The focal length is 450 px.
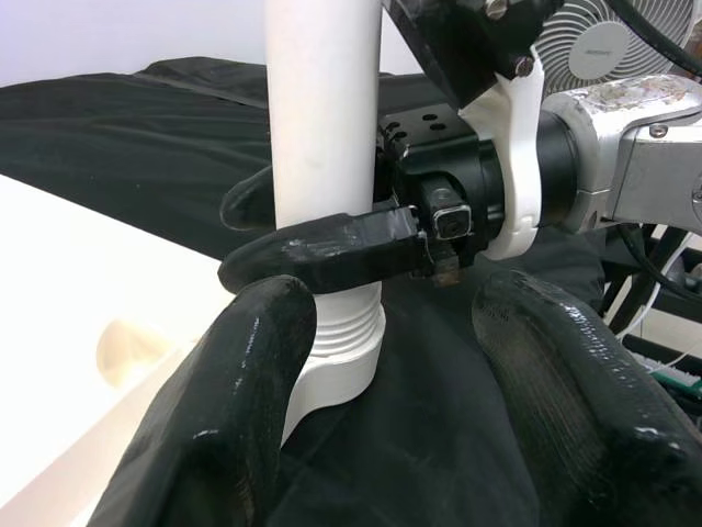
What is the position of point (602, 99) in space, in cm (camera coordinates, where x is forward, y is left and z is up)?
(17.0, -9.5, 6.3)

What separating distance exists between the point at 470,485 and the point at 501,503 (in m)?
0.014

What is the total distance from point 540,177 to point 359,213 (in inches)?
2.72

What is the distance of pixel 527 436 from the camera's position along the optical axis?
7.6 cm

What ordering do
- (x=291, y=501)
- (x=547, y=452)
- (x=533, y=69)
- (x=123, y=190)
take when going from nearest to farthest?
(x=547, y=452) → (x=533, y=69) → (x=291, y=501) → (x=123, y=190)

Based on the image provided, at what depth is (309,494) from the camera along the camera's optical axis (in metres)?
0.196

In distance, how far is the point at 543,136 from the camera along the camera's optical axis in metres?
0.170

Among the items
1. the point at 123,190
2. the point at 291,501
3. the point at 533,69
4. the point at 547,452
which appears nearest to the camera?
the point at 547,452

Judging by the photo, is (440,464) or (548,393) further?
(440,464)

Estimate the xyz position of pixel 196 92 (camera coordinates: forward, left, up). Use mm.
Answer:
(562, 198, 215)

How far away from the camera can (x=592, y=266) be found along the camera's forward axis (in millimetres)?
337

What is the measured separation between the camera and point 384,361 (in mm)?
251

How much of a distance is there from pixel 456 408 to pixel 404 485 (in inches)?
1.93

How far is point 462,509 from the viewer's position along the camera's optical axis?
0.189 m

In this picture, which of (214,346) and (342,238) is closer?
(214,346)

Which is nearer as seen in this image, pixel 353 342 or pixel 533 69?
pixel 533 69

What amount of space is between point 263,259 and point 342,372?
0.087 metres

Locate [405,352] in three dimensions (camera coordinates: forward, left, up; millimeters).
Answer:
(256, -29, -51)

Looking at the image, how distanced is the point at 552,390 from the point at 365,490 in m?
0.155

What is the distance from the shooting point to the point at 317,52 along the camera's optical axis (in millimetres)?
138

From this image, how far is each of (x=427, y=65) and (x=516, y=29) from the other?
0.097 ft

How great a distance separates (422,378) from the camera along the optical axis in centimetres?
24.3

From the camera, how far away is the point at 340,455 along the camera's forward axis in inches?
8.28
